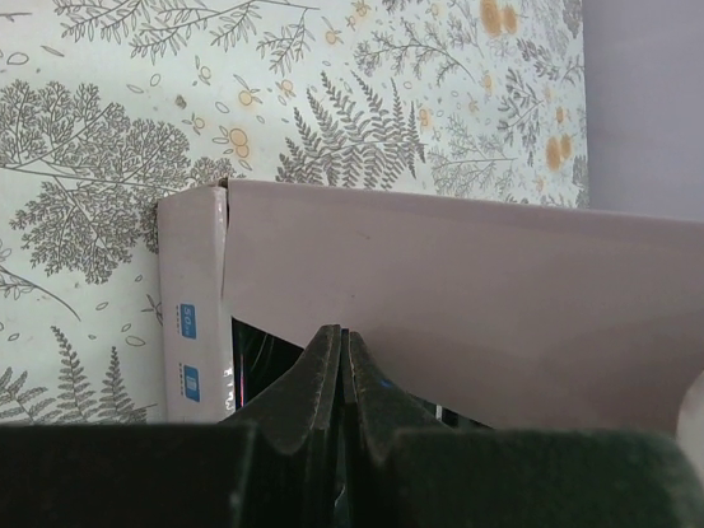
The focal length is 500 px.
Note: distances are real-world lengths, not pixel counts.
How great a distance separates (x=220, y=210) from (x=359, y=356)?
0.378 ft

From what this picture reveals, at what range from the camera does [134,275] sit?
241mm

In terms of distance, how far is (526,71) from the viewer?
21.33 inches

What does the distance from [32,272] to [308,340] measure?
5.14 inches

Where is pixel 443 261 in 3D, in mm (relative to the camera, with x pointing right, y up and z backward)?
(24, 1, -129)

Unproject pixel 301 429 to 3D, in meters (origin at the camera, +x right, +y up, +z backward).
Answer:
(-0.008, -0.025, -0.074)

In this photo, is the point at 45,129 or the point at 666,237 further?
the point at 45,129

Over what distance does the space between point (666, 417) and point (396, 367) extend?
2.60 inches

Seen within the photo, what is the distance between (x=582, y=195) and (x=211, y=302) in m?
0.584

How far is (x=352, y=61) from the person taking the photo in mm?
351

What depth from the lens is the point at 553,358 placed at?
0.357ft

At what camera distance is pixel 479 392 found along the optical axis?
12.1cm

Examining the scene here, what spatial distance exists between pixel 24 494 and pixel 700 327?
103 millimetres

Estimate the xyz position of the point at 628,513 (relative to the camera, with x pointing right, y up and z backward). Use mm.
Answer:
(17, -15, -30)

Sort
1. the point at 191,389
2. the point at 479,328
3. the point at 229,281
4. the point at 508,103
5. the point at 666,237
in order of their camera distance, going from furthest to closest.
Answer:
1. the point at 508,103
2. the point at 191,389
3. the point at 229,281
4. the point at 479,328
5. the point at 666,237

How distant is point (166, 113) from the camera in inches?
10.00

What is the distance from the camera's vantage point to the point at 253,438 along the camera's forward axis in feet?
0.109

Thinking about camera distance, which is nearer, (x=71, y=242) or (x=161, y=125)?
(x=71, y=242)

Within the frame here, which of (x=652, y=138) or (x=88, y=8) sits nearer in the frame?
(x=88, y=8)

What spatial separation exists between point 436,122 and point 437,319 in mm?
325

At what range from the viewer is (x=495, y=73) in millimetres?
496

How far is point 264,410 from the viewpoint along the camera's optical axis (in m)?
0.084

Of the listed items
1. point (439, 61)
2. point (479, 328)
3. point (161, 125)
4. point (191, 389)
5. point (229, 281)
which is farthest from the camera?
point (439, 61)
